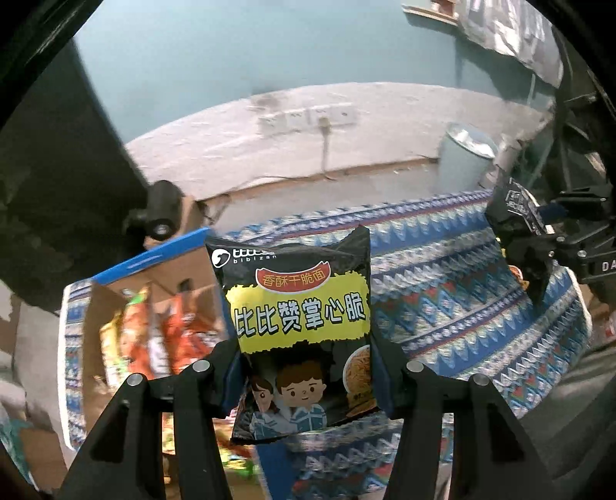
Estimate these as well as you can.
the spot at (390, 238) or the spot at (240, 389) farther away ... the spot at (390, 238)
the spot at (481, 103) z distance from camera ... 65.9 centimeters
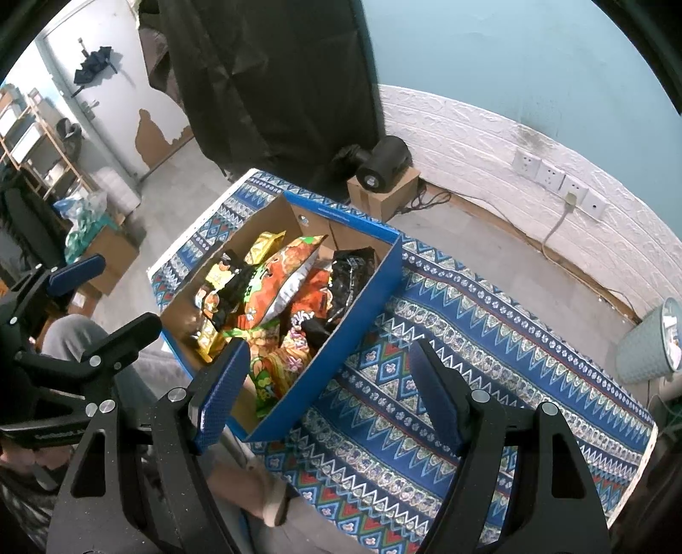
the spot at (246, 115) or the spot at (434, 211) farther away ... the spot at (434, 211)
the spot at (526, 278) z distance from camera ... 70.4 centimeters
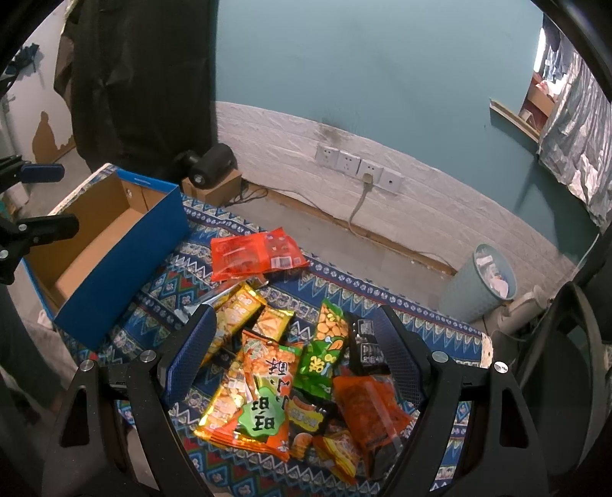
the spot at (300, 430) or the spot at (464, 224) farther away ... the spot at (464, 224)
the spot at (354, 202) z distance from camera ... 92.7 centimeters
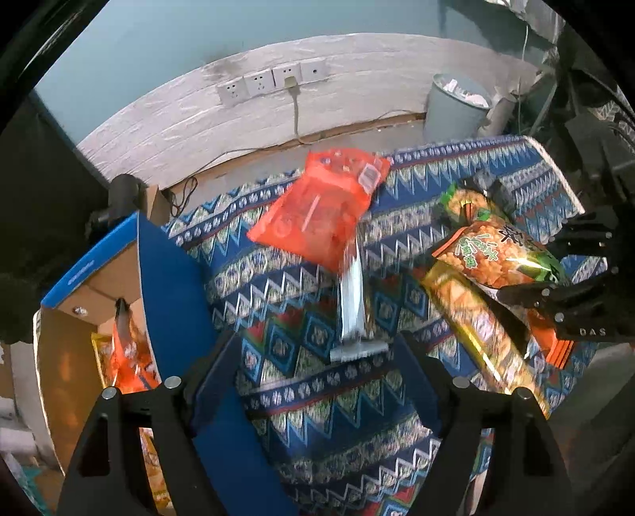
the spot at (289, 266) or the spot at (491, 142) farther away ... the spot at (491, 142)
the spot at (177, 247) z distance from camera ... 21.9 centimeters
